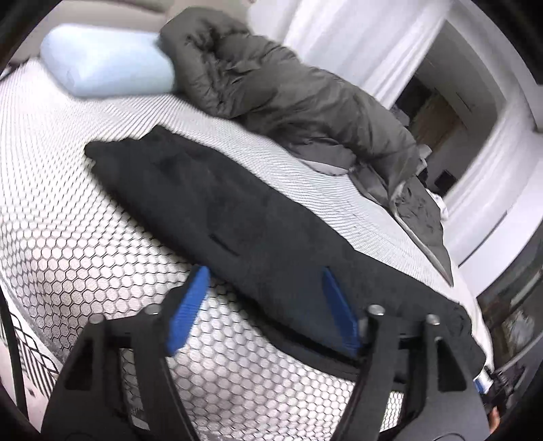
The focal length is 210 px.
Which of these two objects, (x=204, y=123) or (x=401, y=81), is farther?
(x=401, y=81)

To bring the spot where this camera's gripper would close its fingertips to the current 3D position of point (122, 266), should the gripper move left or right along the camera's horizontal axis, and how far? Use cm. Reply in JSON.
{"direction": "left", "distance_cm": 10.0}

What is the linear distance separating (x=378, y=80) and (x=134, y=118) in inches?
68.48

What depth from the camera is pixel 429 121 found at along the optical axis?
2.882m

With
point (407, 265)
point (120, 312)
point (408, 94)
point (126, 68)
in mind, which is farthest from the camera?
point (408, 94)

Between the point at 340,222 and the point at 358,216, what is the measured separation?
12.4cm

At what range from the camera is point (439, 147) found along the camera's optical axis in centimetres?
307.2

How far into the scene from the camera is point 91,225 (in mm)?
120

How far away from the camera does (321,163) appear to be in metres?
0.601

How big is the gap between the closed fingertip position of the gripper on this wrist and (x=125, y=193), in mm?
123

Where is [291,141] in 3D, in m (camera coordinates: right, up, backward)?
(0.070, 0.212, -0.562)

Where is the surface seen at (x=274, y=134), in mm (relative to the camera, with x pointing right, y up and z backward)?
(22, 229, -559)

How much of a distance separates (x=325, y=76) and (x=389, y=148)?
378mm

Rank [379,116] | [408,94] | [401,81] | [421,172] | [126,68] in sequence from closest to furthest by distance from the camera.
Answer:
1. [126,68]
2. [379,116]
3. [401,81]
4. [421,172]
5. [408,94]

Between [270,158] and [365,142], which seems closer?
[270,158]

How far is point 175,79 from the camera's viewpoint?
16.76 inches

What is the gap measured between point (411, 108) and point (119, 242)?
15.140ft

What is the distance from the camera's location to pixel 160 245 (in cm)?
14.8

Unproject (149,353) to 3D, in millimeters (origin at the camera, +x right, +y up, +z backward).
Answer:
(-38, -45, -50)

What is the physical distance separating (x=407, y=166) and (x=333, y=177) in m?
0.365

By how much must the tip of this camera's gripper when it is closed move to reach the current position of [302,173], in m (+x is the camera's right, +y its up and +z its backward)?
(0.091, 0.142, -0.382)

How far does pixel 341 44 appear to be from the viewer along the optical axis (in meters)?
1.182

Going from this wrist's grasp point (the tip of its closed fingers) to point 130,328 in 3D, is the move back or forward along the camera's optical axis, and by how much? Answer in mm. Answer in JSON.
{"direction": "back", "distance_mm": 71}

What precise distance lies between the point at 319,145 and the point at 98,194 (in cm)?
57.4

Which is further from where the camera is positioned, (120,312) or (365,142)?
(365,142)

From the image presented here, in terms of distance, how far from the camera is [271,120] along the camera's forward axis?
51.6cm

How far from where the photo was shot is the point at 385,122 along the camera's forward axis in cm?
68.5
